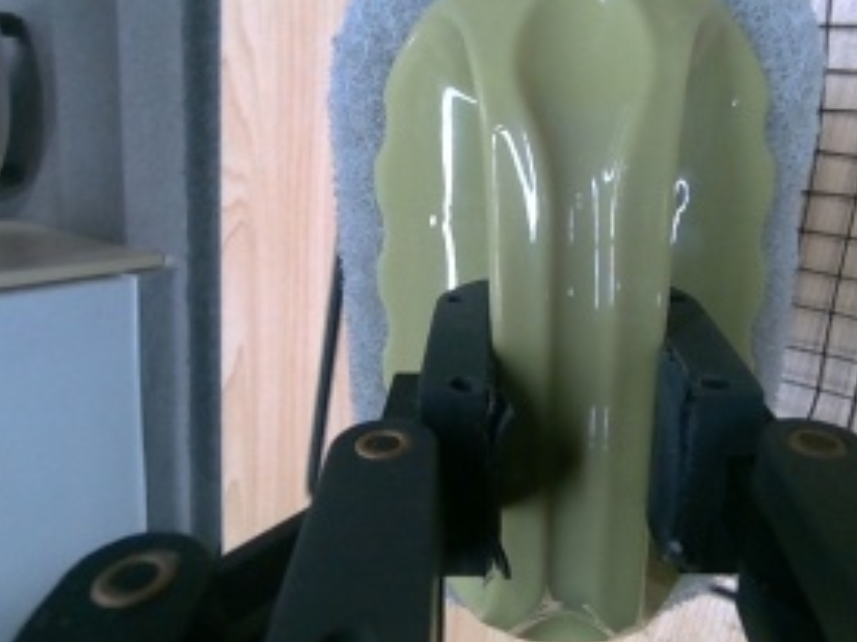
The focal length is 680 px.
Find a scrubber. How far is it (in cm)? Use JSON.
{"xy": [578, 67], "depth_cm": 7.9}
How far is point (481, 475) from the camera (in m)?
0.077
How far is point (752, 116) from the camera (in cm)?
9.3
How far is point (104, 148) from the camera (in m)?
1.429
